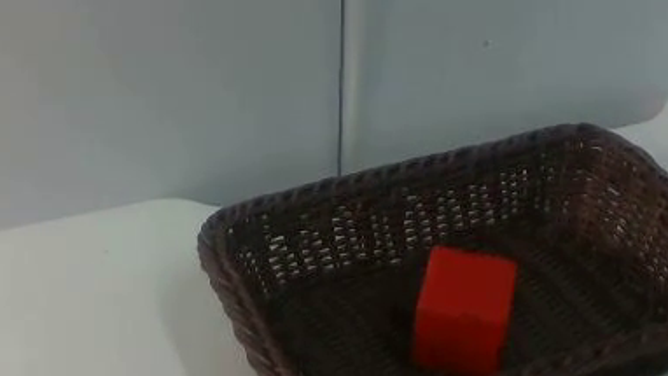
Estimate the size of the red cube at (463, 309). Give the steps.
Real span ≈ 6.6 cm
Edges: (451, 373), (474, 255)
Span in the image = √((474 - 451)² + (373 - 255)²) = 120 px
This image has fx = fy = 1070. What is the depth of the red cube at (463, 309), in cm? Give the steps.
Distance = focal length × real span / span in the image = 1070 × 6.6 / 120 = 58.9 cm
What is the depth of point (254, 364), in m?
0.531
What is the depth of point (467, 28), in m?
0.744
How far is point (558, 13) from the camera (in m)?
0.768
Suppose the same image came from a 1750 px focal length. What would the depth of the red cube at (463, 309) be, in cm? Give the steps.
Distance = focal length × real span / span in the image = 1750 × 6.6 / 120 = 96.2 cm
